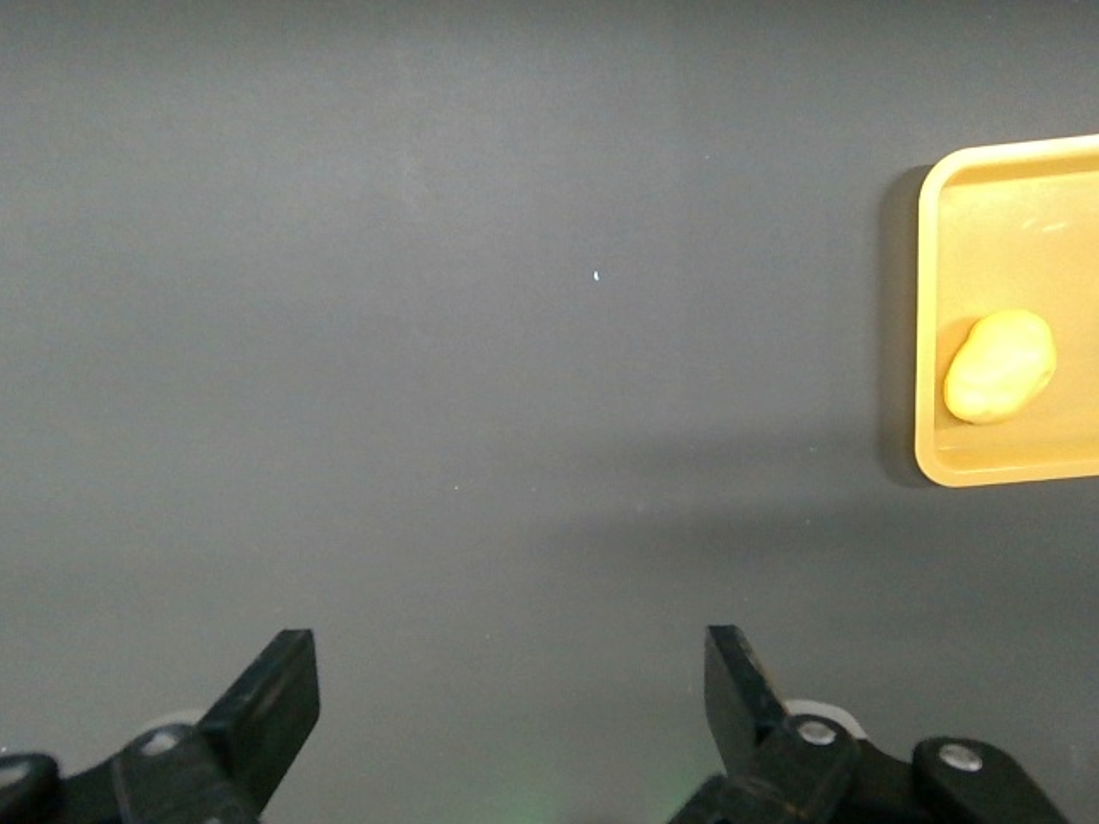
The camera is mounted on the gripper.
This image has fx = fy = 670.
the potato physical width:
0.067 m
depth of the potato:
0.506 m
